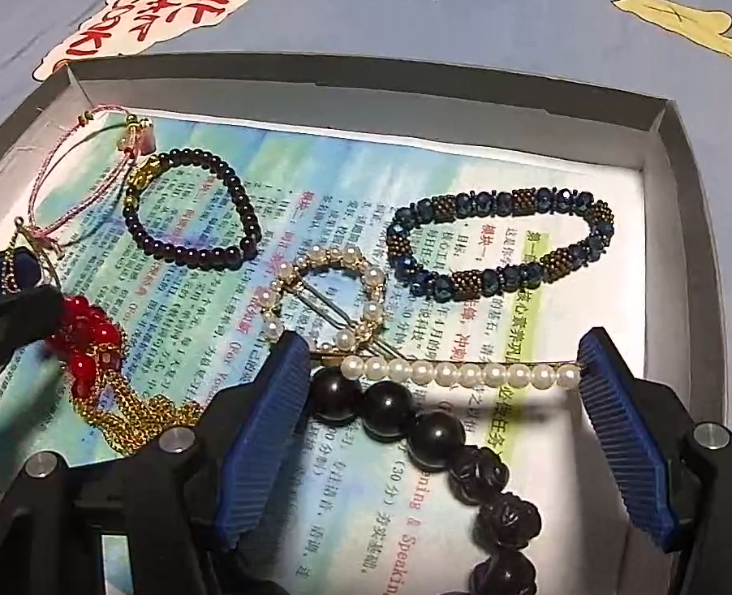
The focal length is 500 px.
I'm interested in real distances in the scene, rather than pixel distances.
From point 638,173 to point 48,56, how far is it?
15.03 inches

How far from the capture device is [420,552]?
0.114m

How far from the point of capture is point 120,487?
78 millimetres

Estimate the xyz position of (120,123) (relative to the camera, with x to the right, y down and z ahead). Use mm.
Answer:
(-129, -82, 223)

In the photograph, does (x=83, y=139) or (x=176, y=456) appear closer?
(x=176, y=456)

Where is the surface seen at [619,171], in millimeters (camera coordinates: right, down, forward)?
(91, -44, 159)

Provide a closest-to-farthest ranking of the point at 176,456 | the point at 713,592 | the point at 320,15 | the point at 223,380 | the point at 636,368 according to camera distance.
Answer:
the point at 713,592
the point at 176,456
the point at 636,368
the point at 223,380
the point at 320,15

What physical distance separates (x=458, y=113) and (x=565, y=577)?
0.503 feet

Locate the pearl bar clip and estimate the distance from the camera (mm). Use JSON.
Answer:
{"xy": [462, 375], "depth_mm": 121}

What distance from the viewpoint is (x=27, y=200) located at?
0.683 feet

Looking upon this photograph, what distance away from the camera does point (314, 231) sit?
0.171 metres

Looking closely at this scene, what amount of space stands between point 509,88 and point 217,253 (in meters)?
0.116

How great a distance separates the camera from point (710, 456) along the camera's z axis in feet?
0.205

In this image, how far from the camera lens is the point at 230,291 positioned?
0.164 m

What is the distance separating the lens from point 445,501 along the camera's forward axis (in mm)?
120

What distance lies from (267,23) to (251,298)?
186 millimetres

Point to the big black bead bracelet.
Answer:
(445, 536)

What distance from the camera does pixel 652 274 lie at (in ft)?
0.449

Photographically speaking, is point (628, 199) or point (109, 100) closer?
point (628, 199)

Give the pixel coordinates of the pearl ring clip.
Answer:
(331, 290)
